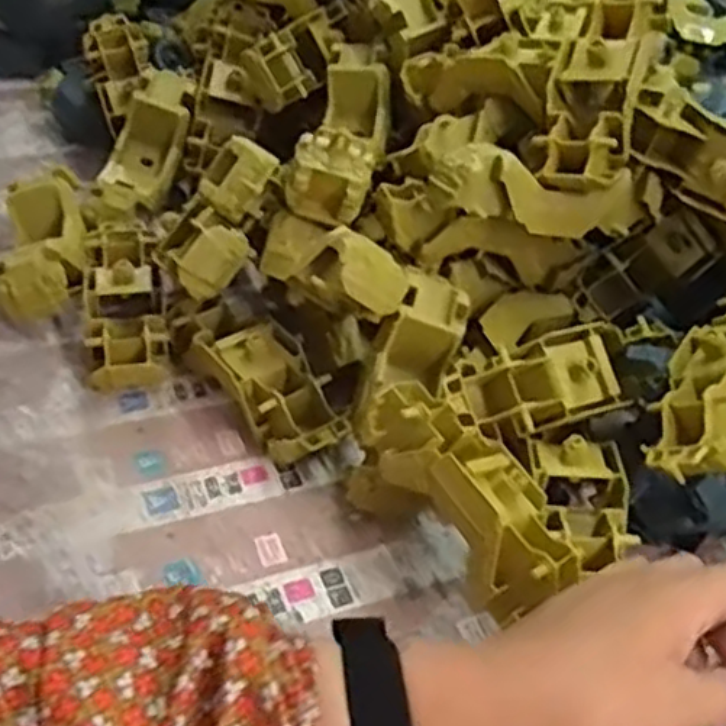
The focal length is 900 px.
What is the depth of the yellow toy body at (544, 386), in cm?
56.6
